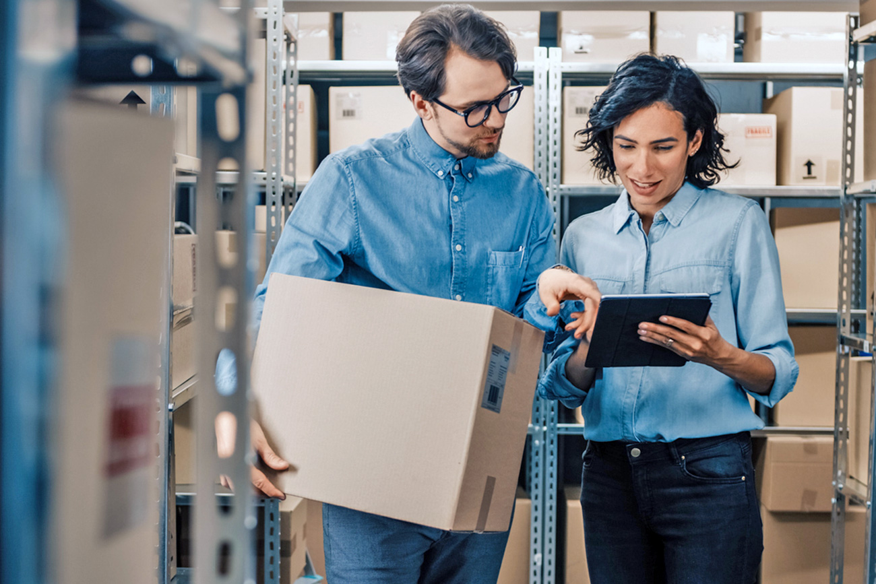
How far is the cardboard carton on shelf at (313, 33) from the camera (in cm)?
223.2
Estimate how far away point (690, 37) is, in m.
2.207
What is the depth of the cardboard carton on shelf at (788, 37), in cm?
219.7
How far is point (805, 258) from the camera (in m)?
2.223
